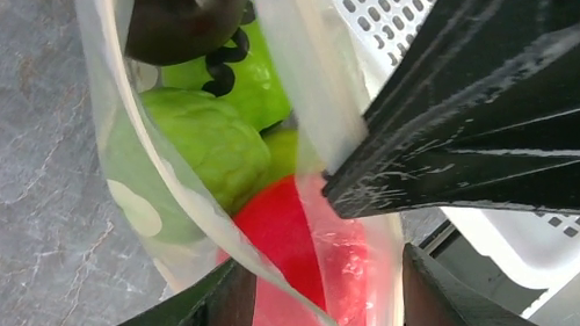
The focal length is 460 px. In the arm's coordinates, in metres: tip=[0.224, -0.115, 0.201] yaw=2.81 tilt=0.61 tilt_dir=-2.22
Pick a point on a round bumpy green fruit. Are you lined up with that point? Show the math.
Round bumpy green fruit: at (225, 151)
Where the gripper would land if lowered straight down: (275, 148)
Gap right in the picture ~ -0.032 m
Gap up in the picture ~ 0.023 m
Picture right, in the arm's axes = (cos(yaw), sin(yaw)) = (cos(2.81), sin(2.81)) = (-0.946, 0.326)
Picture up, in the arm's axes = (-sin(yaw), cos(yaw)) = (-0.326, -0.946)
Move = gap right * picture right + gap up * picture up = -0.032 * (-0.946, 0.326) + 0.023 * (-0.326, -0.946) = (0.023, -0.032) m
Goal = tip + move = (0.224, -0.115) + (0.023, -0.032) = (0.247, -0.147) m
Length of the move = sqrt(0.023**2 + (-0.032)**2) = 0.039 m
Lined up (within 0.02 m)? 0.039 >= 0.02, so no
